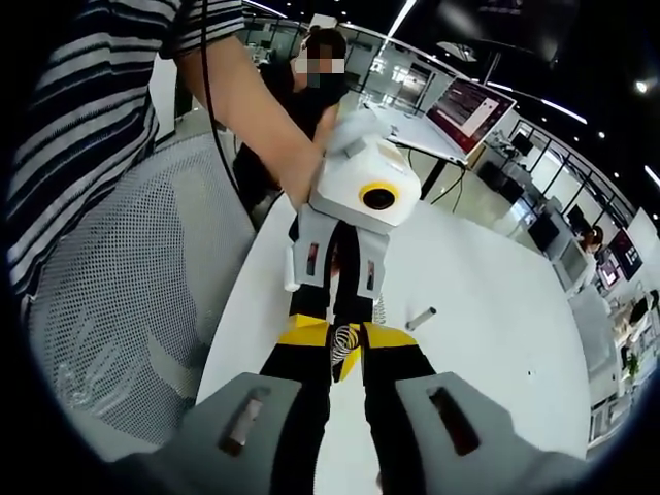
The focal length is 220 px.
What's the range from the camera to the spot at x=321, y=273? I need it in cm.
I'd say 15.6 cm.
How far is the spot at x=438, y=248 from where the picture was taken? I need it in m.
It's 0.485 m away.
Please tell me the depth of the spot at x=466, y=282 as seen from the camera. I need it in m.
Roughly 0.432 m.
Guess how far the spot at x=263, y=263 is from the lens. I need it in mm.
Maybe 302 mm.
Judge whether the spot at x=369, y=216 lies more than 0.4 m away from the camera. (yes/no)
no
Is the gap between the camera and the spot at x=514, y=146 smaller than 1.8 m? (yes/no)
no
